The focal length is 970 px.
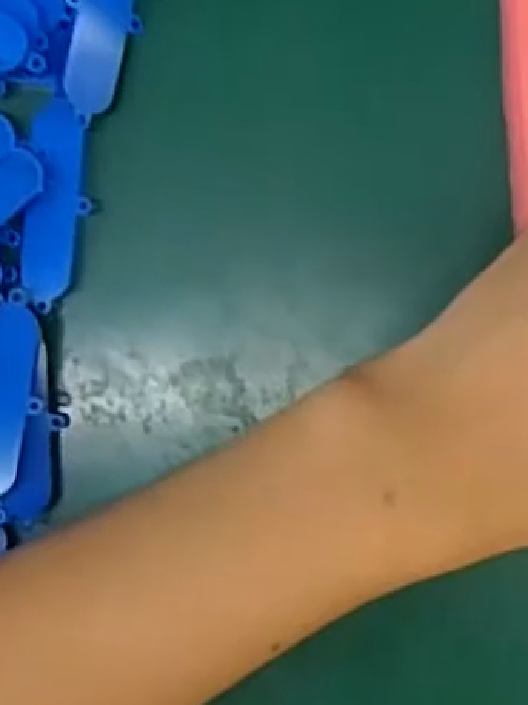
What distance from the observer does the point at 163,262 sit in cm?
27.5

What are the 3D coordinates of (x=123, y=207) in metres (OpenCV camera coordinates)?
(-0.038, -0.040, 0.277)

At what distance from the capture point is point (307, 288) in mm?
269

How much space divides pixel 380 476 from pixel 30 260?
120 millimetres

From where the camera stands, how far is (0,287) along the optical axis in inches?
10.86

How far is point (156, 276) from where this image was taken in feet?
0.907

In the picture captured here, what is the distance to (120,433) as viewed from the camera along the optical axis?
0.283 metres

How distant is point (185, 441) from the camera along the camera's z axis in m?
0.282

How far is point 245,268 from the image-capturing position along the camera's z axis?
271 millimetres

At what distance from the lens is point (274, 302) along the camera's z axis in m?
0.271

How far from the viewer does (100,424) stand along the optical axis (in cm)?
28.3

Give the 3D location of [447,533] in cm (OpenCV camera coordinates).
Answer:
(4.3, 4.2, 22.1)

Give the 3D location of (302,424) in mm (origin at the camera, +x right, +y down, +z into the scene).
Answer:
(9, 18, 234)
